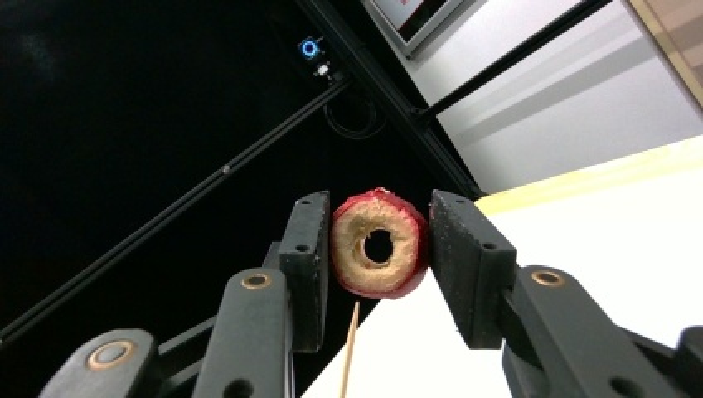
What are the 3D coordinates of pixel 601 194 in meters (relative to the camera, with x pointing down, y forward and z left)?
(-0.005, 0.371, -0.261)

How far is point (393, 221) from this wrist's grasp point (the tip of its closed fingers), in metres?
0.018

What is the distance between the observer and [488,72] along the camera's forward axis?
1.143 metres

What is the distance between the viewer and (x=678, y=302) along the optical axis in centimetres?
22.7

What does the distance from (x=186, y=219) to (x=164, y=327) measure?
13.80 inches

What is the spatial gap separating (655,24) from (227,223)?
1498mm

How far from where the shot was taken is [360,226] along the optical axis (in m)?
0.096

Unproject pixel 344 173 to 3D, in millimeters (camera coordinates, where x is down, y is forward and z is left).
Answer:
(-108, 1477, 24)

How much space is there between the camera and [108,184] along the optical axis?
1.122 meters

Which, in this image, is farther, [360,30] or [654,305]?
[360,30]

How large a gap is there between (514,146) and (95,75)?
63.16 inches

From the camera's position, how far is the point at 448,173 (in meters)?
1.449

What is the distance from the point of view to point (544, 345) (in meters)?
0.056

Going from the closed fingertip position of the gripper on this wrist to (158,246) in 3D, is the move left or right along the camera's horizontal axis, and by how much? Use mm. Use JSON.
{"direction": "left", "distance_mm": 630}

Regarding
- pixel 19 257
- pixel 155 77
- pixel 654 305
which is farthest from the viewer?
pixel 155 77

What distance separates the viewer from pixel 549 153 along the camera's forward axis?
58.63 inches

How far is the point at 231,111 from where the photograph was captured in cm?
130.9

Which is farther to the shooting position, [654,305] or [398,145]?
[398,145]

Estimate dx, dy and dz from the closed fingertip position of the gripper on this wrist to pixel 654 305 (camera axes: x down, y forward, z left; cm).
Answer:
(6.2, 12.4, -19.2)

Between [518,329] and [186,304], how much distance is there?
129.2cm

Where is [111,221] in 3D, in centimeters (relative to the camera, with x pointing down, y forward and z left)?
(6.8, 111.7, 74.3)

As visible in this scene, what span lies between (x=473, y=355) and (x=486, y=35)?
139.6 centimetres

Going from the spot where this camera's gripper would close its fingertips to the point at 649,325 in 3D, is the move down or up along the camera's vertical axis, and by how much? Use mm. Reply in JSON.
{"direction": "down", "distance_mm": 72}

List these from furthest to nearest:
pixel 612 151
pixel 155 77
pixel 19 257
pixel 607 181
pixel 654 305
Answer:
pixel 612 151
pixel 155 77
pixel 19 257
pixel 607 181
pixel 654 305

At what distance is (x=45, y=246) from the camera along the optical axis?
3.414ft

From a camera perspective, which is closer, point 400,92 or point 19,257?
point 19,257

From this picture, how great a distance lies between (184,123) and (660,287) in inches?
51.37
